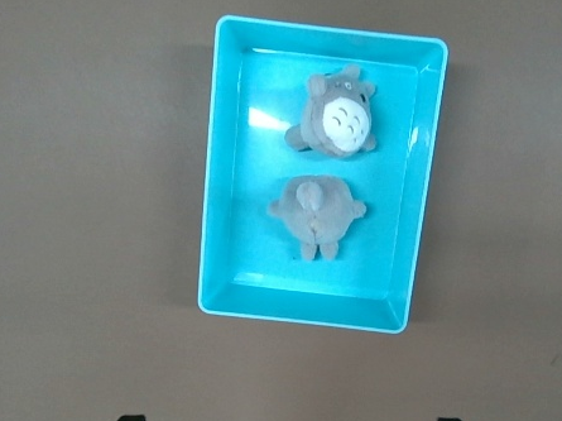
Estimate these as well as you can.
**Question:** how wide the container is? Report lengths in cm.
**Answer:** 24.7 cm.

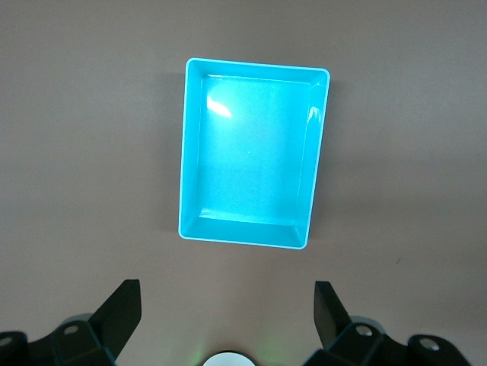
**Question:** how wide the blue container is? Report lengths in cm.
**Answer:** 24.5 cm.

